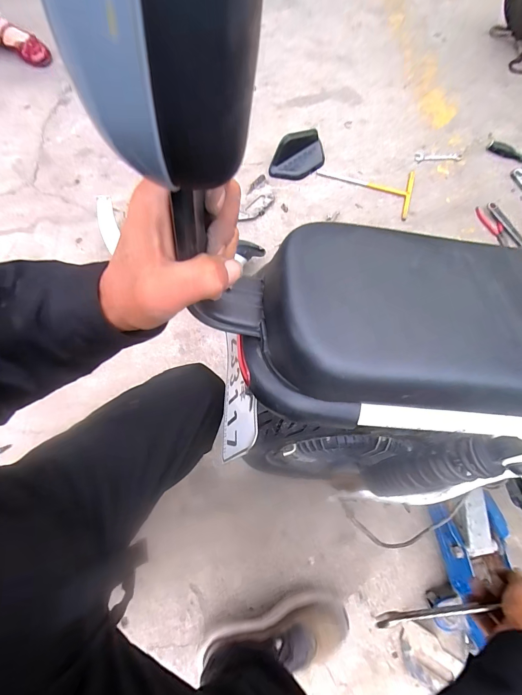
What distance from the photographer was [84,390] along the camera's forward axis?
78.5 centimetres

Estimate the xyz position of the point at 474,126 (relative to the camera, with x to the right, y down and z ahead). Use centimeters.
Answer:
(69.2, -71.8, 105.4)

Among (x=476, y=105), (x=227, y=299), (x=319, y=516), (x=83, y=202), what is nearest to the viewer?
(x=227, y=299)

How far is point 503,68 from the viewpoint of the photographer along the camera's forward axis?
1190 mm

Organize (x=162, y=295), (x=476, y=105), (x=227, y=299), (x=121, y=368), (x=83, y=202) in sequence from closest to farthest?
(x=162, y=295) → (x=227, y=299) → (x=121, y=368) → (x=83, y=202) → (x=476, y=105)

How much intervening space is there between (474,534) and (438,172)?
0.99 m

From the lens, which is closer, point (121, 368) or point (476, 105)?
point (121, 368)

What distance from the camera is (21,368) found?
0.28 metres

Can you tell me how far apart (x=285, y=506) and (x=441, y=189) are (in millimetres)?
998

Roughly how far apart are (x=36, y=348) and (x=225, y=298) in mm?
155

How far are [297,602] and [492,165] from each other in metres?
1.30

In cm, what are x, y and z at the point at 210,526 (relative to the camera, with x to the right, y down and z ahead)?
(-11.0, 39.1, 70.8)

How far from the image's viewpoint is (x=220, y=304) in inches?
9.40

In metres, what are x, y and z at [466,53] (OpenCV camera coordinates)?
(0.769, -1.102, 1.216)

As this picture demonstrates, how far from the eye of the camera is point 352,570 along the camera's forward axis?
69.6 centimetres

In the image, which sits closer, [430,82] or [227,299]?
[227,299]

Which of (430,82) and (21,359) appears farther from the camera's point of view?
(430,82)

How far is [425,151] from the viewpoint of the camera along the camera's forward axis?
3.364ft

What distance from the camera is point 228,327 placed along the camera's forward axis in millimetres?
240

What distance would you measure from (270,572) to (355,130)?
4.173ft

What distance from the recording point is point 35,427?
2.482ft

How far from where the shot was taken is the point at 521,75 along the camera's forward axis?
1.18 metres

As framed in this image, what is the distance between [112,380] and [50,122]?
88.1 cm
